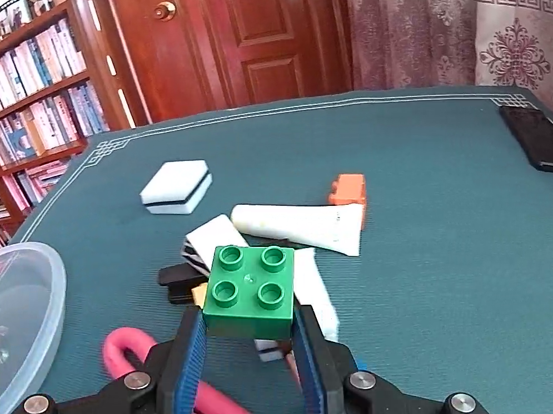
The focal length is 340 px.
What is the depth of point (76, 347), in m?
0.227
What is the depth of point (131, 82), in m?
1.138
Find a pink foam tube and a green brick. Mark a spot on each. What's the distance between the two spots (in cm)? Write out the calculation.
Pink foam tube: pixel (218, 407), depth ≈ 16.2 cm
Green brick: pixel (249, 299), depth ≈ 11.6 cm
Difference in the image plane ≈ 7.1 cm
Depth difference = 16.2 - 11.6 = 4.6 cm
Straight-line distance = sqrt(difference in the image plane^2 + depth difference^2) = sqrt(7.1^2 + 4.6^2) = 8.5 cm
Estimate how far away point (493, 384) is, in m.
0.138
